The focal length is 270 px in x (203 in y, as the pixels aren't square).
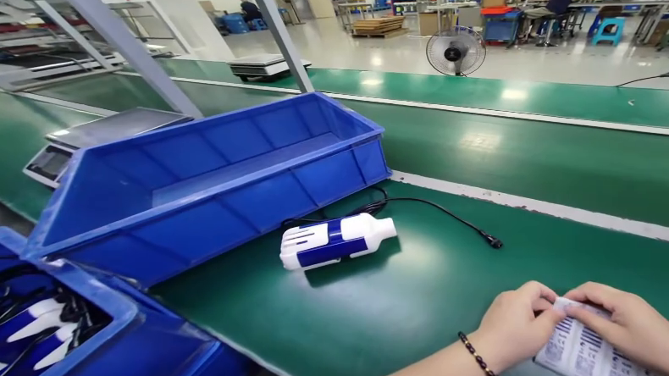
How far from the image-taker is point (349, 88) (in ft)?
18.143

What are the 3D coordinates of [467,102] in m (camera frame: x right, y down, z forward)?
(2.217, -1.949, 3.976)

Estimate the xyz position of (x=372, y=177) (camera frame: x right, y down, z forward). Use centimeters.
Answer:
(8.4, -3.0, 60.1)

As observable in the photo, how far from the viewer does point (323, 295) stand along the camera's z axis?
0.483 meters

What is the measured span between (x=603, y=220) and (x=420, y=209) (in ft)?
1.124

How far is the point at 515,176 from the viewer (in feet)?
2.842

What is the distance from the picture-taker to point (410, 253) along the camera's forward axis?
476 millimetres

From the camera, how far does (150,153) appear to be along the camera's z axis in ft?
2.489

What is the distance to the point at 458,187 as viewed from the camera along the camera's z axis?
0.531 meters

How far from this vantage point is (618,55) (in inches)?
111.29

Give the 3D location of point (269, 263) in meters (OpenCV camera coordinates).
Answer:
(-0.099, 0.172, 0.582)

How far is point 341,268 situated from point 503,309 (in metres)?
0.266

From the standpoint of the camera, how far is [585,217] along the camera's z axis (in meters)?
0.392

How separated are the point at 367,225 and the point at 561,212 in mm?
365

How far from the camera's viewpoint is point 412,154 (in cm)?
122.2
